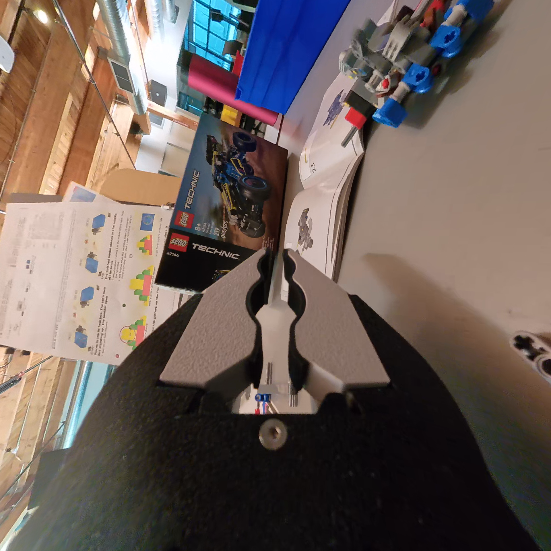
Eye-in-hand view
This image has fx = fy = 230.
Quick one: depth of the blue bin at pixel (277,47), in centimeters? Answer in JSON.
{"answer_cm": 34}
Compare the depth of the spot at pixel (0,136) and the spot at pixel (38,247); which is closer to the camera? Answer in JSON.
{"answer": "spot at pixel (38,247)"}
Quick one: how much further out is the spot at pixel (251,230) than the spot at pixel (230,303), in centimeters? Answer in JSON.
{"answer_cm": 22}
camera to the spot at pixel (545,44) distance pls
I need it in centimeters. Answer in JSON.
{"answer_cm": 9}
